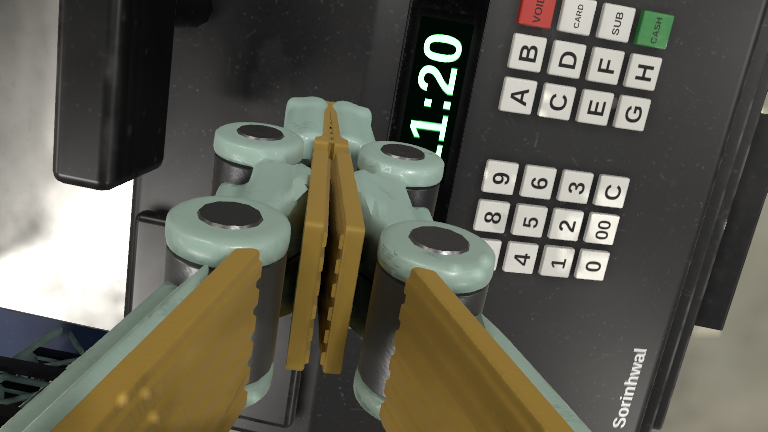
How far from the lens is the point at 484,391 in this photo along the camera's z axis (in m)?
0.095

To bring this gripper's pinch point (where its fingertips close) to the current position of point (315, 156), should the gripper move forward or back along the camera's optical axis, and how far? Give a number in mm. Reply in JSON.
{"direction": "back", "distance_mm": 37}

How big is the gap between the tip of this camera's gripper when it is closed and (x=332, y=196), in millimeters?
40

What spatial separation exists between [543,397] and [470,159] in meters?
0.330

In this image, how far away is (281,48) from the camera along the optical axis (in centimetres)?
39.0

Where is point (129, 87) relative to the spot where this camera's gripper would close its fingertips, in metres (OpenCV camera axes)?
(-0.092, -0.043, 0.106)

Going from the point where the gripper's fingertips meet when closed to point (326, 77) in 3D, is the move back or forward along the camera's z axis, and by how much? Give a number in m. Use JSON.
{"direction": "forward", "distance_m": 0.192}

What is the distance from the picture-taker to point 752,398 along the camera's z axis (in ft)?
4.931

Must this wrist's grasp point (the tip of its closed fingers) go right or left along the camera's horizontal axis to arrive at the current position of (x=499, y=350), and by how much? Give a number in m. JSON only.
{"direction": "right", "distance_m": 0.033}

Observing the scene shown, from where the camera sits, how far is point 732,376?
4.909 feet

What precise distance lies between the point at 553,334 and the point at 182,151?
0.256m

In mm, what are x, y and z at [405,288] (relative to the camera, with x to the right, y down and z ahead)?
(4, 12, 118)

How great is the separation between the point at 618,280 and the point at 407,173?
1.081 ft

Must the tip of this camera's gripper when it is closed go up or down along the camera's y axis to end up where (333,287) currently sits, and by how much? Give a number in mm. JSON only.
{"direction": "down", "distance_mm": 25}

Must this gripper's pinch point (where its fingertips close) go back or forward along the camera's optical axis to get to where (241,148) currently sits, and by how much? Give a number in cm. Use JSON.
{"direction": "back", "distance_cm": 4.0}

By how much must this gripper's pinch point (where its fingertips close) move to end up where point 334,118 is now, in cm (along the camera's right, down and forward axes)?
(0.3, -1.5, -0.4)

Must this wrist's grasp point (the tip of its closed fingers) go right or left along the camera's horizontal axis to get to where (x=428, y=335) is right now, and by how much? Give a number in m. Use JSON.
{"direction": "right", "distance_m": 0.024}

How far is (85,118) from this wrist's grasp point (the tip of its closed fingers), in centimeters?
14.8

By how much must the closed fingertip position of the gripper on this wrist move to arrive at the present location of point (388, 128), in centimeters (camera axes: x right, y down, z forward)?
(1.9, -3.7, 19.9)

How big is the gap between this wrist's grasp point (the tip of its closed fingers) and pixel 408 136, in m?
0.206
